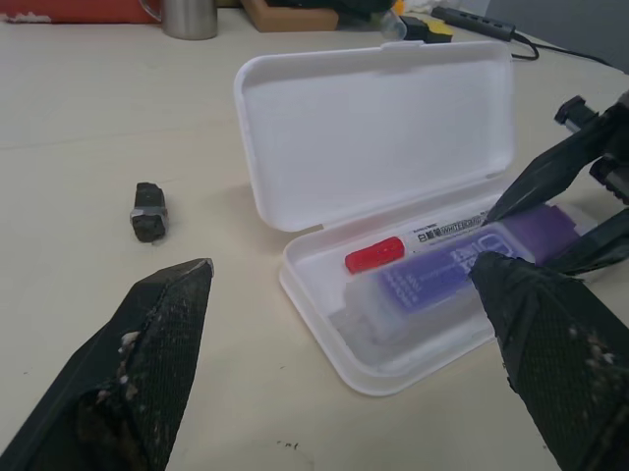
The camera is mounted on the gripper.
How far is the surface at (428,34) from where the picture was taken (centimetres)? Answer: 57.5 centimetres
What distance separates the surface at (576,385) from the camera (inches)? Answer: 2.5 inches
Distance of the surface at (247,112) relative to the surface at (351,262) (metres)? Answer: 0.092 metres
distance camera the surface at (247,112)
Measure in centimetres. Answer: 18.4 centimetres
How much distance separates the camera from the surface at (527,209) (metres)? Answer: 0.184 metres
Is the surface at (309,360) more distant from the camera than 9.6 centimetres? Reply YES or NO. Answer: YES
